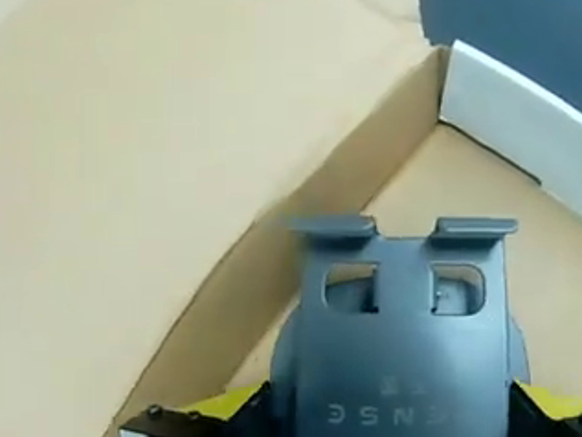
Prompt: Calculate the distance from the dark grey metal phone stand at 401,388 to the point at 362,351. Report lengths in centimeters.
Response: 1.5

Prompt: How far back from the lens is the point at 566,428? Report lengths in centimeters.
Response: 5.8

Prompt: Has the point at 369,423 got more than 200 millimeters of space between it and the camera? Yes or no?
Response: no

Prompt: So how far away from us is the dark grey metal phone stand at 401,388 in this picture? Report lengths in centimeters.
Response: 9.6

